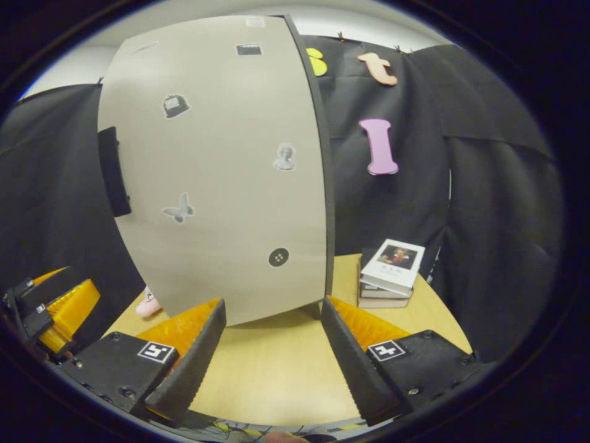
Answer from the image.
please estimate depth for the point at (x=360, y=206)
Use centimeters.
Roughly 82.7 cm
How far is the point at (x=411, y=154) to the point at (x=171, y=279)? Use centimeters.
Roughly 99.5 cm
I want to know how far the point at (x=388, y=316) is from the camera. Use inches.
Roughly 18.4 in
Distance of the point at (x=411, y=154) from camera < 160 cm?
Yes
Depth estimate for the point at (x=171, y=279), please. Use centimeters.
Roughly 24.6 cm
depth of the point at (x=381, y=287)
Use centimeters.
Roughly 50.3 cm
